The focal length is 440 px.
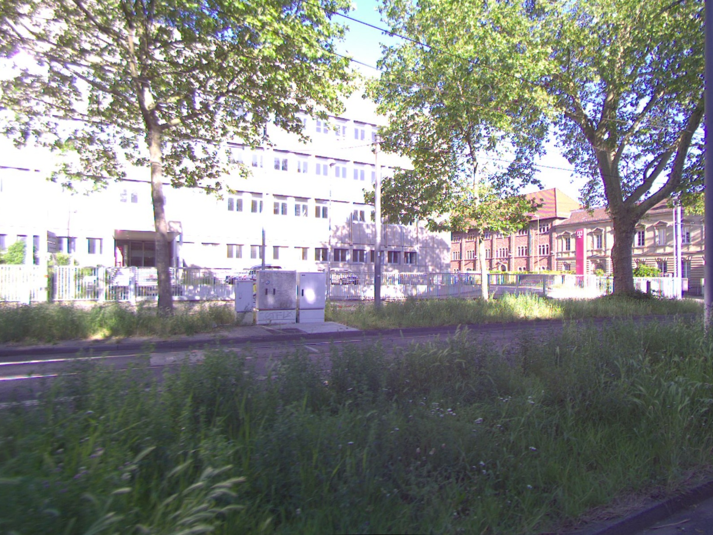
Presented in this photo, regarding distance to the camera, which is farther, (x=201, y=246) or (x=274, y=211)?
(x=274, y=211)

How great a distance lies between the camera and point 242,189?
4612 centimetres

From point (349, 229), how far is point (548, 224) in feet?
125

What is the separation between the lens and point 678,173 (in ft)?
76.2

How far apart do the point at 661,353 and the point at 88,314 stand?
11200mm

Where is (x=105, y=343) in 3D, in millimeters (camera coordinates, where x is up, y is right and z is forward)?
(-1496, -5130, 9347)

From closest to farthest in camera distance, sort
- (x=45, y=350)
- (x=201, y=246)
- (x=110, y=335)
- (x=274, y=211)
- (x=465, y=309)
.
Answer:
(x=45, y=350) → (x=110, y=335) → (x=465, y=309) → (x=201, y=246) → (x=274, y=211)

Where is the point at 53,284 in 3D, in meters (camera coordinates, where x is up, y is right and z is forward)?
(-0.87, -16.50, 25.03)

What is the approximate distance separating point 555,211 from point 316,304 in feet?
215

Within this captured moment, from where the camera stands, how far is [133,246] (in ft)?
151

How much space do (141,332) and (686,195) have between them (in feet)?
98.2

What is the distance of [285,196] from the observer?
48.2 meters

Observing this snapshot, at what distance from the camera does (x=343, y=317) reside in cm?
1334

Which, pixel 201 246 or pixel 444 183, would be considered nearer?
pixel 444 183

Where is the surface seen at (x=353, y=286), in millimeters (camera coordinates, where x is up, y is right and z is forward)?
(-1459, -242, 35392)

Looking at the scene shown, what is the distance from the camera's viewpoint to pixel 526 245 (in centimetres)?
7483

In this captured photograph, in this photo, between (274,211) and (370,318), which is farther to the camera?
(274,211)

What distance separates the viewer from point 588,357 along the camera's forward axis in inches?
226

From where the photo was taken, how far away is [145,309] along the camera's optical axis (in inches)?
440

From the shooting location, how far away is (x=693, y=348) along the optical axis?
512 cm

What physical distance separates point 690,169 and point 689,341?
23.8 metres

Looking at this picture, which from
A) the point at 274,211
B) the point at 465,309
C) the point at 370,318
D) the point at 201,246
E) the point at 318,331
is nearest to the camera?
the point at 318,331

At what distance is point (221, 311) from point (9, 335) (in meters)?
4.54
